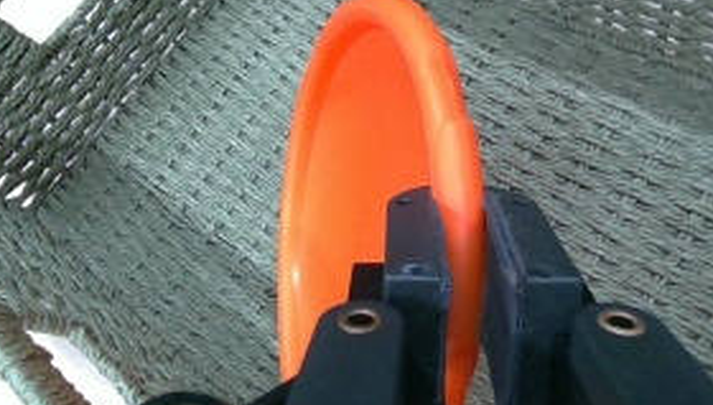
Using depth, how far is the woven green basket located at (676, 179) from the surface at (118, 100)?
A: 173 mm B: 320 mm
B

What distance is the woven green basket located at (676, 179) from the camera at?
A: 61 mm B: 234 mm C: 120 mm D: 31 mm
B

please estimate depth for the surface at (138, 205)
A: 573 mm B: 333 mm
B

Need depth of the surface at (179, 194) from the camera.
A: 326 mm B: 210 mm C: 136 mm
A

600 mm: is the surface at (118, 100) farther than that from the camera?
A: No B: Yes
A

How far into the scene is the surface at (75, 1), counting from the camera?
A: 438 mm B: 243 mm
A

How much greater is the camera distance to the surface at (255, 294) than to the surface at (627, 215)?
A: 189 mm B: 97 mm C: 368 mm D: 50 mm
D

